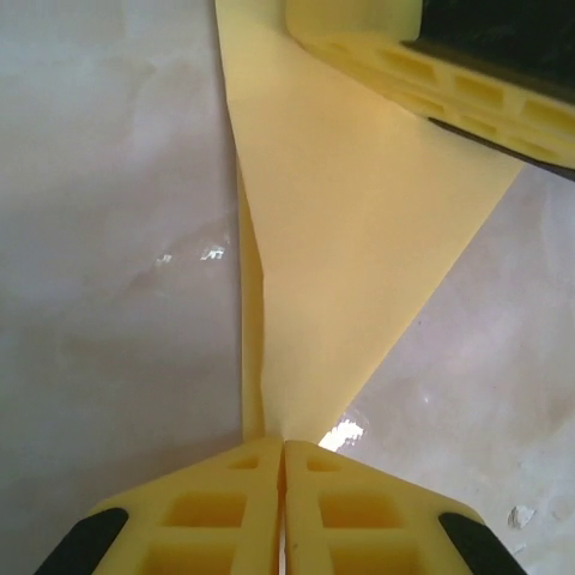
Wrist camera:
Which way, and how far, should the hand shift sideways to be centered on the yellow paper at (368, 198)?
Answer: Around 0.7 inches to the right.
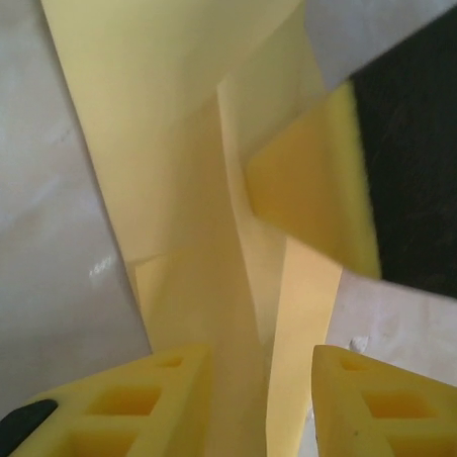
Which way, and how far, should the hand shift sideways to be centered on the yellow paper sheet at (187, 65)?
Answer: Around 0.9 inches to the left.
